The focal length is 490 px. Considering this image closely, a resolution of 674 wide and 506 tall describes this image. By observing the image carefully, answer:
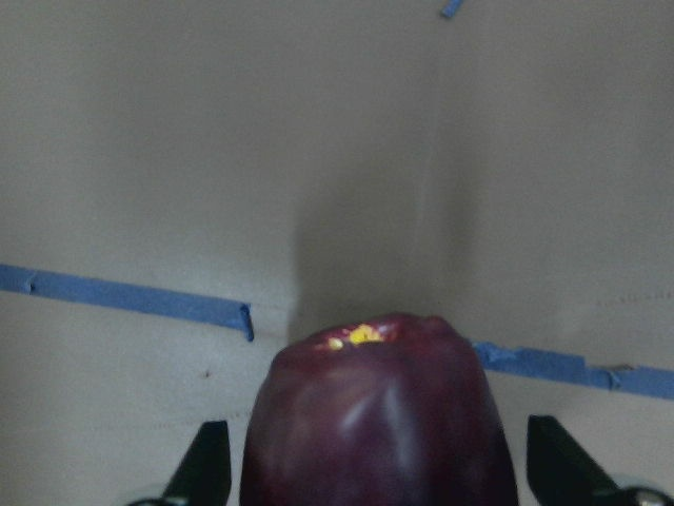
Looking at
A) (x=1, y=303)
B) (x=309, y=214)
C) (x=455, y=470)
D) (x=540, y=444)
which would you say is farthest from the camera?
(x=1, y=303)

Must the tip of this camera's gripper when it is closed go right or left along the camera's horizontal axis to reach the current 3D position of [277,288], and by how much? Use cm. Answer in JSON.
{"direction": "left", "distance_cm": 3.2}

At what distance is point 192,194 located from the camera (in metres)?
0.16

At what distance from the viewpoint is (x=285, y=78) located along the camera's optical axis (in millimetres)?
149

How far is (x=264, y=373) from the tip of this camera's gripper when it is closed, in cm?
4.2

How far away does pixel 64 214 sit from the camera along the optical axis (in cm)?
16.8

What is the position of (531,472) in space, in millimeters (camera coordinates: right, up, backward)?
(56, -64, -142)

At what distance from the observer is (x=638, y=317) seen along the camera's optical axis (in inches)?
5.90

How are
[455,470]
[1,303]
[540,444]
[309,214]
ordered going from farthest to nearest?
[1,303] > [309,214] > [540,444] > [455,470]

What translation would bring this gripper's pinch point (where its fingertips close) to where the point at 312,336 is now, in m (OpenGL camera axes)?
(-0.021, 0.030, -0.004)

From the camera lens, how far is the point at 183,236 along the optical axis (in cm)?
16.4

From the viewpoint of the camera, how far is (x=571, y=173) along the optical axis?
144mm

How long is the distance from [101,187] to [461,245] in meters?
0.12

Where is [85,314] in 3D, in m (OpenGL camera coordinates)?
(-0.091, -0.022, -0.176)

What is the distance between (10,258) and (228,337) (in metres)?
0.08

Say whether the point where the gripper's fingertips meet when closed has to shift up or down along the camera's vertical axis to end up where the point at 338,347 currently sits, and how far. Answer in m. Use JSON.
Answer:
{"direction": "up", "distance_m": 0.034}

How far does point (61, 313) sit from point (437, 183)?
0.460ft

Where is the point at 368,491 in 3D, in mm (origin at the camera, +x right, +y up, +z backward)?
(6, -51, -104)

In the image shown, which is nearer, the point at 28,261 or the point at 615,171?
the point at 615,171

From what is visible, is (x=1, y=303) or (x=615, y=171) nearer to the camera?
(x=615, y=171)

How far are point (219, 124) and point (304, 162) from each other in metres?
0.03

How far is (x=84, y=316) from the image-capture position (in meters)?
0.18

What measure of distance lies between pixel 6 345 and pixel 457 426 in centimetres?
16.8

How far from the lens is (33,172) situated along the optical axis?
0.546 feet

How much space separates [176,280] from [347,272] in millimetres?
59

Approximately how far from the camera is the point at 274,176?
156 mm

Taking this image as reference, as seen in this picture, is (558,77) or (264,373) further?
(264,373)
